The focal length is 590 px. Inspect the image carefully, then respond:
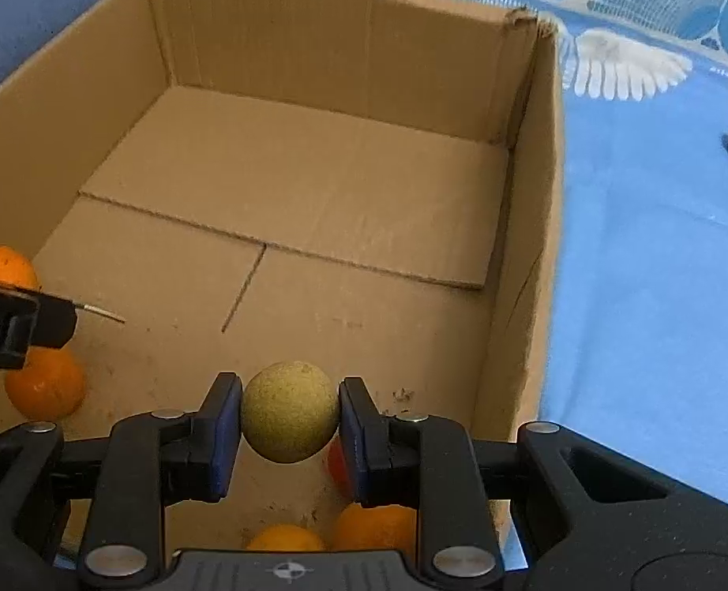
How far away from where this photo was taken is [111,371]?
284 mm

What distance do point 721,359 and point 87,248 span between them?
15.71 inches

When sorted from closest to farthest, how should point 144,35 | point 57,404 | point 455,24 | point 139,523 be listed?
point 139,523 → point 57,404 → point 455,24 → point 144,35

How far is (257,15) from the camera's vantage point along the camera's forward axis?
14.31 inches

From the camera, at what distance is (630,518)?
66mm

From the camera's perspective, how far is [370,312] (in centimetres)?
31.3

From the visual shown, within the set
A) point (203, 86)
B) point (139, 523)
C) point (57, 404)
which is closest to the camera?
point (139, 523)

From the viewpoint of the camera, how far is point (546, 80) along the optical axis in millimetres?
293

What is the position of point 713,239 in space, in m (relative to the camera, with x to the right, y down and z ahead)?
(0.259, -0.036, 0.380)

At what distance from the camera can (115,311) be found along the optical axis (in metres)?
0.31

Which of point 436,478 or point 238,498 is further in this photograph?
point 238,498

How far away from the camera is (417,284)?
0.32 metres

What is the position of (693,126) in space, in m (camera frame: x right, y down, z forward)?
(0.298, -0.141, 0.452)

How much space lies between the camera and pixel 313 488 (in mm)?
253

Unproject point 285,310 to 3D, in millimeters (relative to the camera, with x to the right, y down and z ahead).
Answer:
(-42, 8, 313)

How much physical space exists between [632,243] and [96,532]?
0.39m

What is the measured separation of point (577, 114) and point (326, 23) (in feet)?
0.76

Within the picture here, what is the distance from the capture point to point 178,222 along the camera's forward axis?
13.64 inches

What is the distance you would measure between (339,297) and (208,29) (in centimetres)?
22.2

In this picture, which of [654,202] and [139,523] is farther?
[654,202]

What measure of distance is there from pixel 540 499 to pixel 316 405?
0.06 meters

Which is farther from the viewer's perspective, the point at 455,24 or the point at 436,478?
the point at 455,24

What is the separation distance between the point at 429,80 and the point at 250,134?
12.9 centimetres
